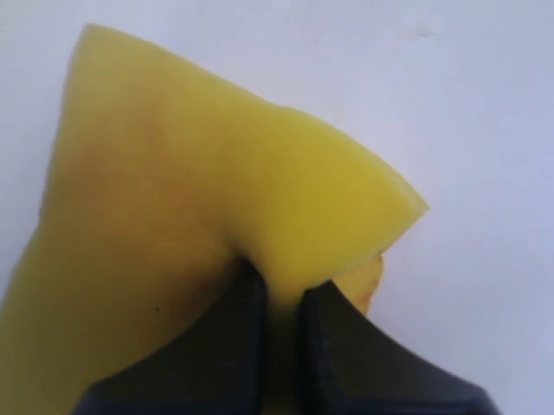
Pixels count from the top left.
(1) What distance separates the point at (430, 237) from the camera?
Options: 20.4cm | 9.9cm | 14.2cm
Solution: 14.2cm
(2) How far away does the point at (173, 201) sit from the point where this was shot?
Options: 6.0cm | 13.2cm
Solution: 13.2cm
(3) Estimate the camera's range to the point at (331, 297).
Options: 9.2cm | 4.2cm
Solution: 9.2cm
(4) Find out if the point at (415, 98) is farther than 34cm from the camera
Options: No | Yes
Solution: No
